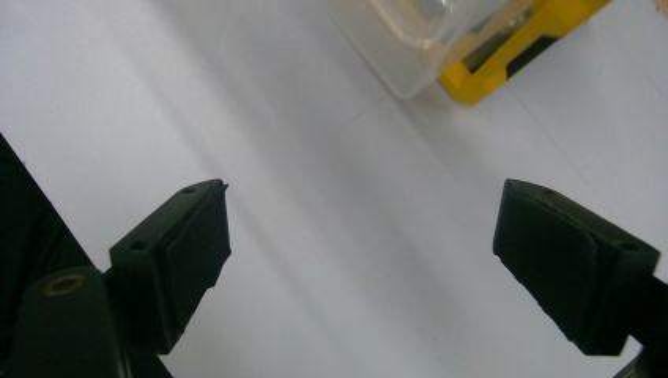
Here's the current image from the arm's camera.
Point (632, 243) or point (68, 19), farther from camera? point (68, 19)
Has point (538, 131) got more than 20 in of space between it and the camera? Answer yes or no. No
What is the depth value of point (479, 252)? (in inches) 10.5
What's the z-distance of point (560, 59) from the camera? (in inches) 11.2
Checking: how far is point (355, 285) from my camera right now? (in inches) 10.3
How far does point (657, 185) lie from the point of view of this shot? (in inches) 10.9
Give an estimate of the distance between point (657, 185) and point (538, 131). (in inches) 4.2
